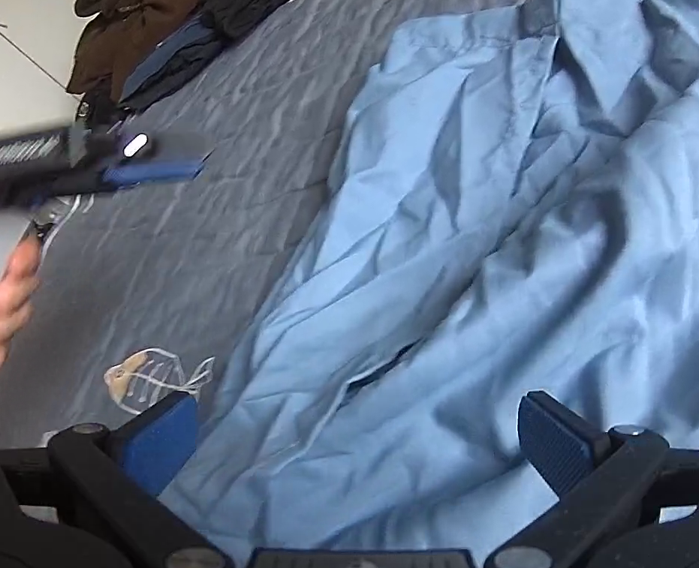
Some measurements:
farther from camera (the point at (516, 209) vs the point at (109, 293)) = the point at (109, 293)
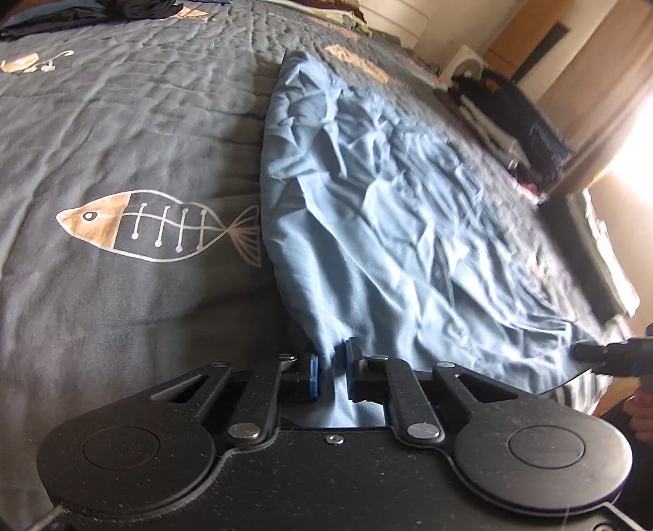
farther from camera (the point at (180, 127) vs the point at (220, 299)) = the point at (180, 127)
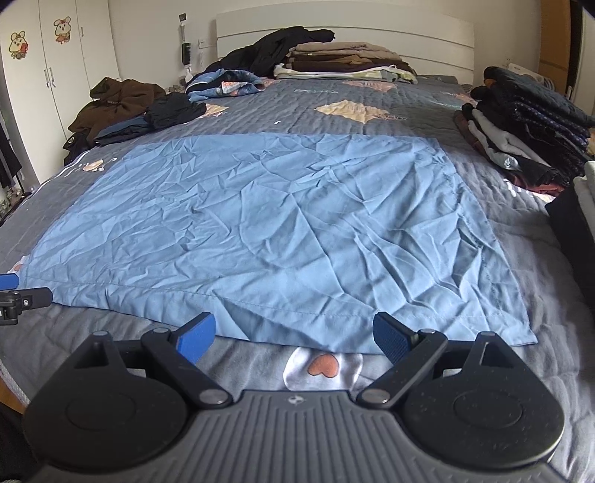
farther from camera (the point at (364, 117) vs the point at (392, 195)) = the point at (364, 117)
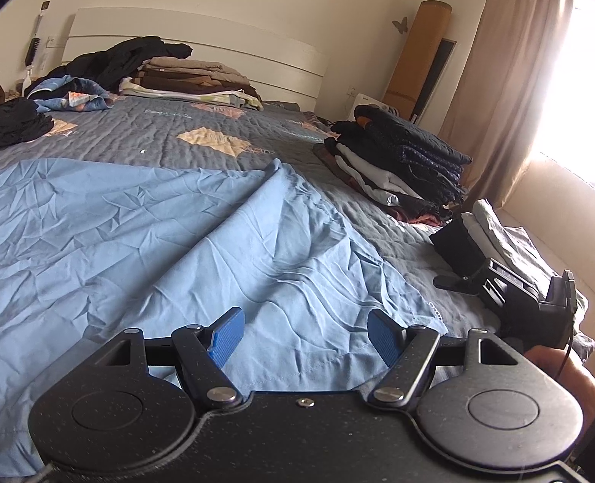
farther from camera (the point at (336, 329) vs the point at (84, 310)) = the point at (336, 329)
